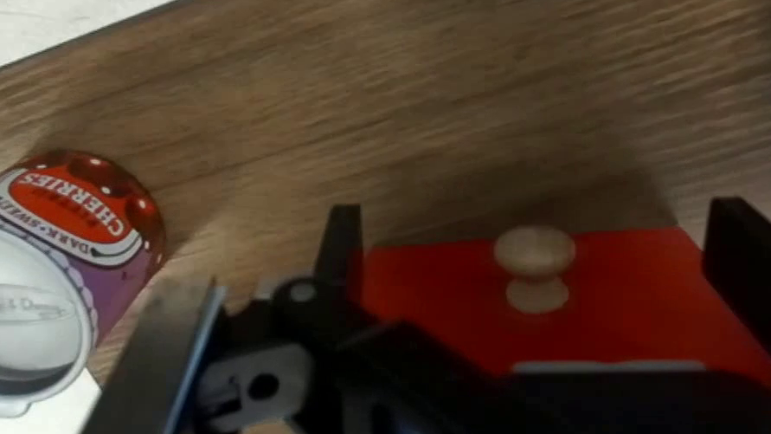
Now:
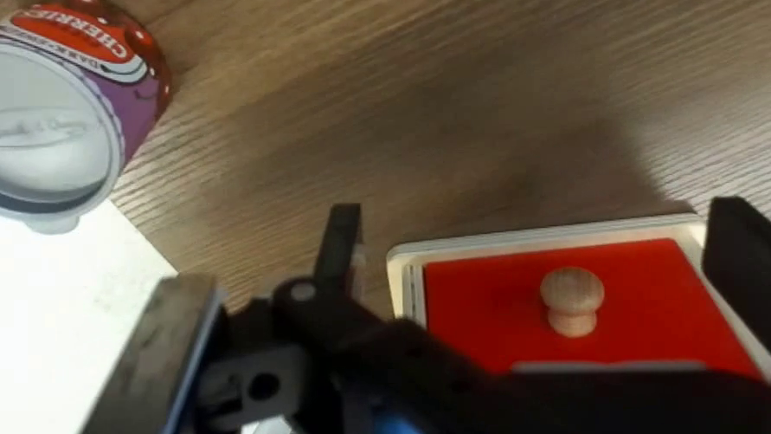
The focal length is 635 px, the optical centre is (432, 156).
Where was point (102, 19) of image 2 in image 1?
[106, 188]
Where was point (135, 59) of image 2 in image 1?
[131, 234]
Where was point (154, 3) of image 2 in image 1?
[164, 173]
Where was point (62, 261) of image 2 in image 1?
hidden
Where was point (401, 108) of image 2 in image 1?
hidden
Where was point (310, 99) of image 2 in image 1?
hidden
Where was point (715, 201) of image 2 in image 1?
on the gripper
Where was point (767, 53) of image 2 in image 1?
out of view
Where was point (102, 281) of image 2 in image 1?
hidden
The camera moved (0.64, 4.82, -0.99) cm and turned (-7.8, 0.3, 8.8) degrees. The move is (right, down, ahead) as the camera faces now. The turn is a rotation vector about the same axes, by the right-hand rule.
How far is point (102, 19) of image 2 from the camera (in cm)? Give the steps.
Same point in image 1: (106, 188)
Lens distortion: small
With the camera's turn undone = (106, 188) rotated by (7.8, -0.3, -8.8) degrees = (105, 152)
Shift in y = 152 − 19 = 133 px
Pixels from centre = 152 − 156 = -4 px
Depth = (focal length × move down − pixels from centre × move ahead) / shift = (635 × 4.82 − (-4) × (-0.99)) / 133 = (3060.7 − 3.96) / 133 = 3056.74 / 133 = 23.0 cm
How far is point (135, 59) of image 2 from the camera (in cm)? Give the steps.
Same point in image 1: (131, 234)
Lens distortion: small
With the camera's turn undone = (131, 234) rotated by (7.8, -0.3, -8.8) degrees = (139, 192)
Shift in y = 192 − 59 = 133 px
Pixels from centre = 192 − 156 = 36 px
Depth = (focal length × move down − pixels from centre × move ahead) / shift = (635 × 4.82 − 36 × (-0.99)) / 133 = (3060.7 − (-35.64)) / 133 = 3096.34 / 133 = 23.3 cm
